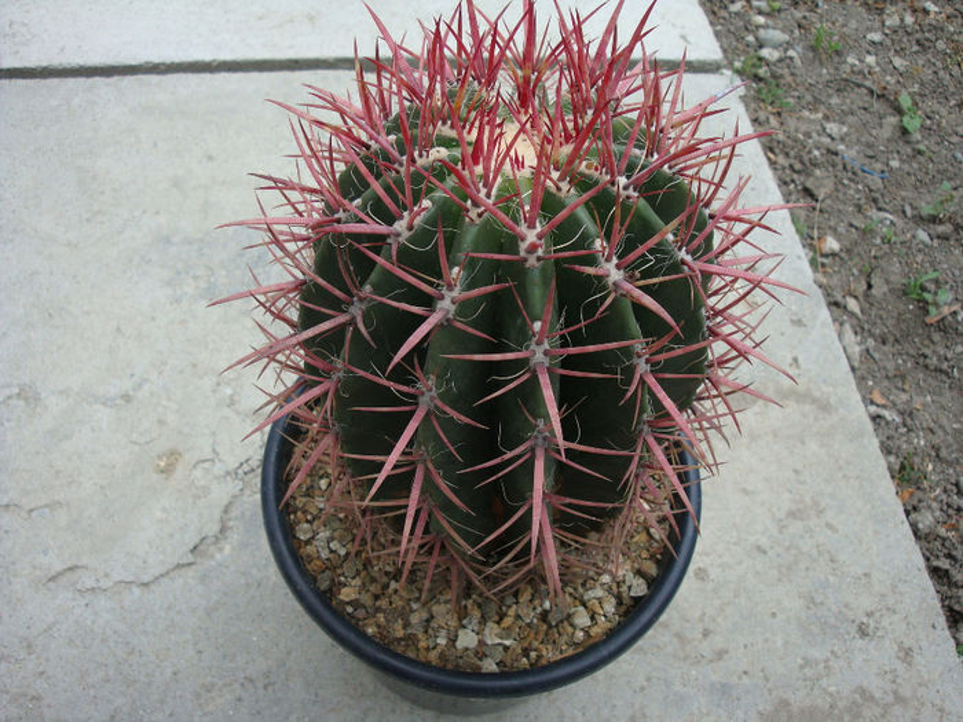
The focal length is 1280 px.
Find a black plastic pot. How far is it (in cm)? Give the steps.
Location: (447, 680)
Edge pixels: (286, 581), (633, 642)
Size in pixels = sqrt((633 - 286)^2 + (642 - 581)^2) = 352 px
Actual size: about 19.5 cm
Distance = focal length * actual size / size in pixels = 1280 * 19.5 / 352 = 70.9 cm
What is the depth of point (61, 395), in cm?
95.0
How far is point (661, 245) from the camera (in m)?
0.604
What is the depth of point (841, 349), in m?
1.006
